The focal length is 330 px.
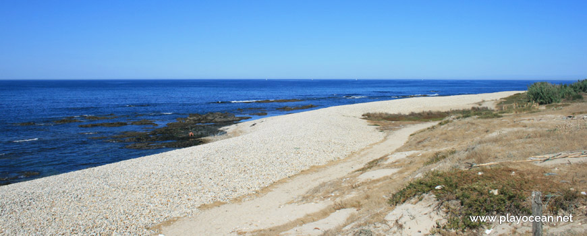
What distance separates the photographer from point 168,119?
128ft

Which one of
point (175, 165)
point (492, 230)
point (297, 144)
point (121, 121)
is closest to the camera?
point (492, 230)

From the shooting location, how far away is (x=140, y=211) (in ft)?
34.7

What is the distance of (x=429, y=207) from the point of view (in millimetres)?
6852

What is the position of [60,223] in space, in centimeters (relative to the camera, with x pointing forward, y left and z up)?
(973, 677, -307)

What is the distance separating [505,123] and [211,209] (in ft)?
50.2

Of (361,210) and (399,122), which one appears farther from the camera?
(399,122)

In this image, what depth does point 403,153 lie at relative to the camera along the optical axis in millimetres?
14500

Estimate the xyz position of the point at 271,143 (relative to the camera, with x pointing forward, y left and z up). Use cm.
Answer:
(2047, 134, -155)

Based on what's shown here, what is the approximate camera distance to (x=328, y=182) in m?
12.4

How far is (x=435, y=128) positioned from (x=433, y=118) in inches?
451

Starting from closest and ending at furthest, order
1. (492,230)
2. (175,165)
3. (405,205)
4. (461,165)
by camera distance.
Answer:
(492,230) < (405,205) < (461,165) < (175,165)

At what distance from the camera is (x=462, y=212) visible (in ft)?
20.5

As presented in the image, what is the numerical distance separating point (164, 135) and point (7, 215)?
1827 cm

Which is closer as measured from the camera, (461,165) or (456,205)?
(456,205)

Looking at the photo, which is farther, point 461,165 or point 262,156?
point 262,156

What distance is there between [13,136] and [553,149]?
35448 mm

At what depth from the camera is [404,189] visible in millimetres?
7941

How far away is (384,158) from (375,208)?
22.6 feet

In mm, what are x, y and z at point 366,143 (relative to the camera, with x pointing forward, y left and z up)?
(21359, -4625, -1613)

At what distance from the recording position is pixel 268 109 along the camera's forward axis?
51.3 m

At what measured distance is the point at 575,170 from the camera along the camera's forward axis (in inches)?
271

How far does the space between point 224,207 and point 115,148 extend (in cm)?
1626
